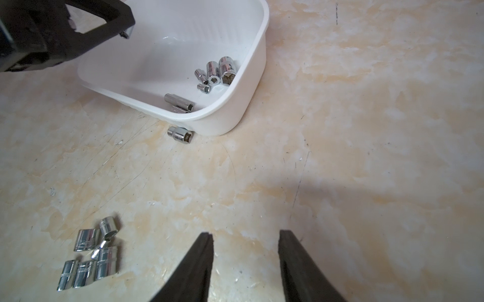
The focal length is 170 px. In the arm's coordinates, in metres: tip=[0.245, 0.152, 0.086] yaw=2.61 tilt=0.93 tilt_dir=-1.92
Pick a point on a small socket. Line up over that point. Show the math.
Small socket: pixel (200, 74)
Going straight down, the gripper lands at: (262, 240)
Gap right in the picture ≈ -0.077 m
Gap up in the picture ≈ 0.197 m
Picture right, in the arm's axes = (cos(yaw), sin(yaw)) = (cos(2.61), sin(2.61)) = (-0.862, 0.507)
Picture up, in the arm's axes = (-sin(yaw), cos(yaw)) = (-0.507, -0.862)
Move = gap right × picture right + gap up × picture up = -0.077 × (-0.862, 0.507) + 0.197 × (-0.507, -0.862) = (-0.034, -0.209) m
New position = tip + move = (0.245, 0.152) + (-0.034, -0.209) = (0.211, -0.057) m
Distance to move = √((-0.034)² + (-0.209)²) = 0.212 m
Lined up to begin with (within 0.02 m)? 0.212 ≥ 0.02, so no
